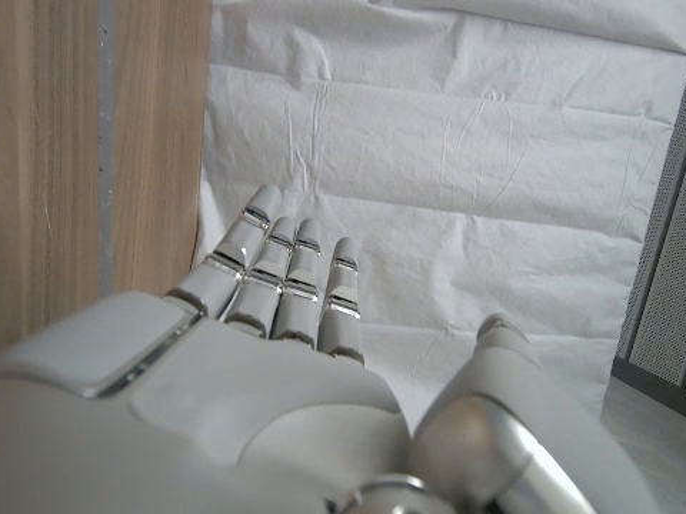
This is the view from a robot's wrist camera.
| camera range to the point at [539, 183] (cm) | 61.7 |
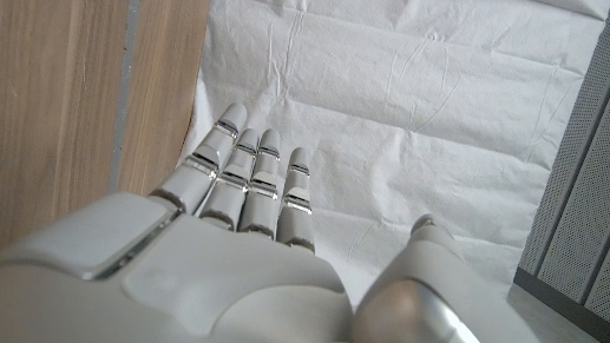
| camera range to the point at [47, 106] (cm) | 24.0 |
